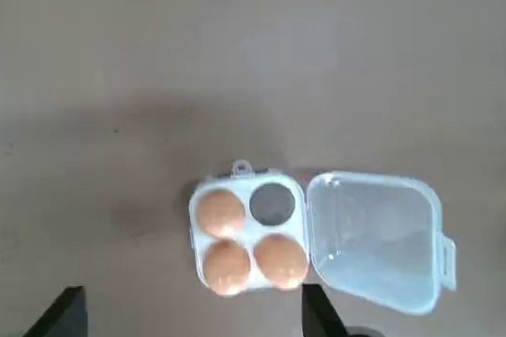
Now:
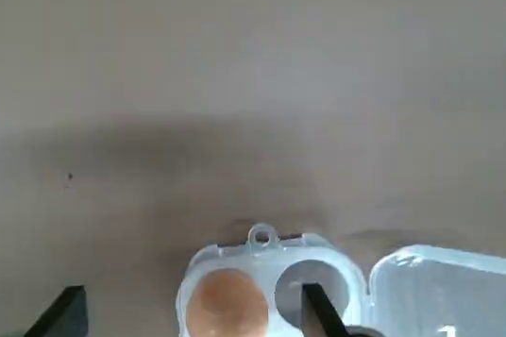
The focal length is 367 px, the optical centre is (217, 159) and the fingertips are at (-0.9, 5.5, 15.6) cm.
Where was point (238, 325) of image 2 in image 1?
[227, 218]
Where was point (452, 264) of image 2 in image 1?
[361, 182]
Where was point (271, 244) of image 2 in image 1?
[247, 172]
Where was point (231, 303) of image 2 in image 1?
[223, 206]
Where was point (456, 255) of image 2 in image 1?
[363, 176]
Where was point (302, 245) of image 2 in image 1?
[267, 173]
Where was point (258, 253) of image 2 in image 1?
[239, 177]
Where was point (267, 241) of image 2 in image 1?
[244, 169]
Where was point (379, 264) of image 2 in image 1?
[313, 182]
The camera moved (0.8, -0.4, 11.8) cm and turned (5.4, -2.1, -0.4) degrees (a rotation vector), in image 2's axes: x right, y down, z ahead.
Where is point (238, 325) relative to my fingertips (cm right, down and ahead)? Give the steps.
Match in image 1: (227, 218)
Lens distortion: small
Without the rotation = (227, 218) rotated by (-5.4, 2.1, 0.4) degrees = (240, 254)
Shift in y = 254 − 325 = -71 px
Pixels from centre = 254 − 159 = 95 px
Depth = (focal length × move down − pixels from centre × move ahead) / shift = (367 × (-0.4) − 95 × 11.8) / (-71) = (-146.8 − 1121) / (-71) = -1267.8 / (-71) = 17.9 cm
Right of the camera = (x − centre x) × depth / focal length = (238 − 217) × 17.9 / 367 = 1.0 cm
Down from the camera = (y − centre y) × depth / focal length = (325 − 159) × 17.9 / 367 = 8.1 cm
Offset = (right, down, depth) − fingertips = (1.0, 8.1, 17.9) − (-0.9, 5.5, 15.6) = (1.9, 2.6, 2.3) cm
Would the fingertips close on that exact spot? no
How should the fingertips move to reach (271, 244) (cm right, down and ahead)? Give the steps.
Match in image 1: (247, 172)
Lens distortion: small
Without the rotation = (247, 172) rotated by (-5.4, 2.1, 0.4) degrees = (261, 207)
Shift in y = 207 − 244 = -37 px
Pixels from centre = 207 − 159 = 48 px
Depth = (focal length × move down − pixels from centre × move ahead) / shift = (367 × (-0.4) − 48 × 11.8) / (-37) = (-146.8 − 566.4) / (-37) = -713.2 / (-37) = 19.3 cm
Right of the camera = (x − centre x) × depth / focal length = (271 − 217) × 19.3 / 367 = 2.8 cm
Down from the camera = (y − centre y) × depth / focal length = (244 − 159) × 19.3 / 367 = 4.5 cm
Offset = (right, down, depth) − fingertips = (2.8, 4.5, 19.3) − (-0.9, 5.5, 15.6) = (3.7, -1.0, 3.7) cm
Would the fingertips close on that exact spot? no
